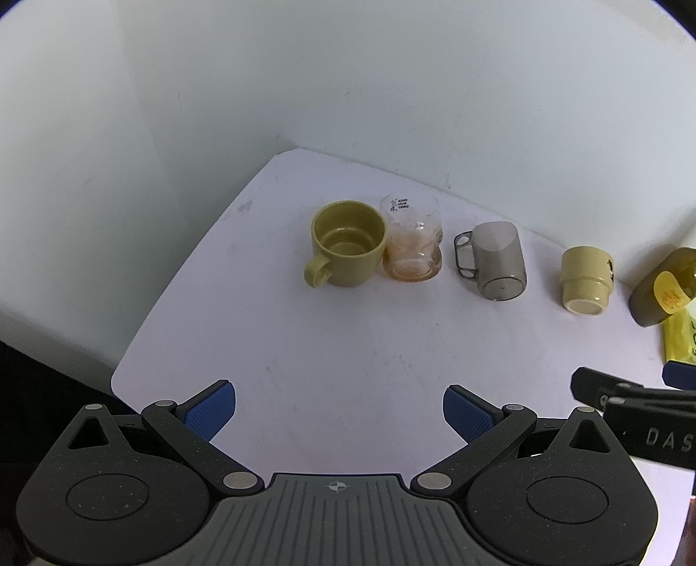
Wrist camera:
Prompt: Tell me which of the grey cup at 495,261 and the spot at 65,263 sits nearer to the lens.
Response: The grey cup at 495,261 is the nearer one.

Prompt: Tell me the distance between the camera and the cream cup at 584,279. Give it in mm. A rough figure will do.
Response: Around 358 millimeters.

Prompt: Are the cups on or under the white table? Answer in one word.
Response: On

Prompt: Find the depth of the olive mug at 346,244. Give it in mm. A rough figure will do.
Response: Somewhere near 420 millimeters.

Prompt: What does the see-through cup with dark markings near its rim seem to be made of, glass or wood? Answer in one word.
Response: Glass

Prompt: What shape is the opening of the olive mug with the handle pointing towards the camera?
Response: The mug's opening is round.

